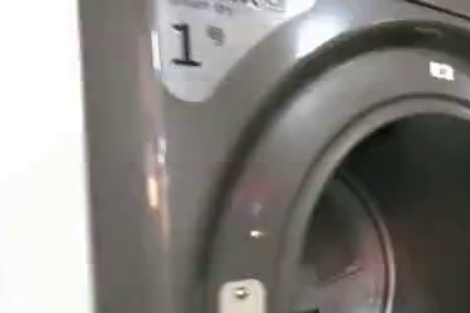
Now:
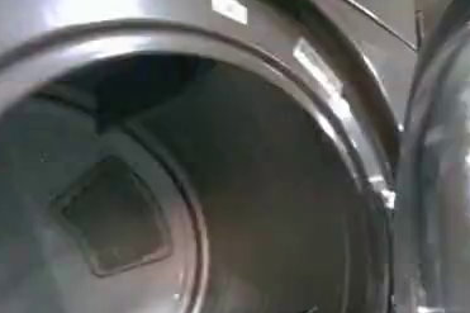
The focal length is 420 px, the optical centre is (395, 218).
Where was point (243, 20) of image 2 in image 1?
[451, 77]
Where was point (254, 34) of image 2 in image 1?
[456, 86]
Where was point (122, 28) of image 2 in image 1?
[379, 106]
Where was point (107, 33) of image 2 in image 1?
[372, 112]
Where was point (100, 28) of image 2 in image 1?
[368, 110]
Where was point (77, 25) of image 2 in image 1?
[357, 111]
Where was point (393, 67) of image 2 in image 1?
out of view
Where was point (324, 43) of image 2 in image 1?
out of view
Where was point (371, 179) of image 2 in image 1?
out of view
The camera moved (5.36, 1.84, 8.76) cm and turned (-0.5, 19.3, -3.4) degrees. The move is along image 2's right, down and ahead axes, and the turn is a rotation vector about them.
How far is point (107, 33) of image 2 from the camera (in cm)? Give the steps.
Same point in image 1: (372, 112)
Lens distortion: small
Corrected for the turn = (372, 112) rotated by (0.5, -19.3, 3.4) degrees = (229, 94)
Disparity in x = 229 − 107 = 122 px
Pixels from centre = 229 − 395 = -166 px
Depth = (focal length × move right − pixels from centre × move ahead) ÷ disparity = (420 × 5.36 − (-166) × 8.76) ÷ 122 = (2251.2 − (-1454.16)) ÷ 122 = 3705.36 ÷ 122 = 30.4 cm
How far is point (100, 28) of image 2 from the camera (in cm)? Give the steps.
Same point in image 1: (368, 110)
Lens distortion: small
Corrected for the turn = (368, 110) rotated by (0.5, -19.3, 3.4) degrees = (224, 91)
Disparity in x = 224 − 100 = 124 px
Pixels from centre = 224 − 395 = -171 px
Depth = (focal length × move right − pixels from centre × move ahead) ÷ disparity = (420 × 5.36 − (-171) × 8.76) ÷ 124 = (2251.2 − (-1497.96)) ÷ 124 = 3749.16 ÷ 124 = 30.2 cm
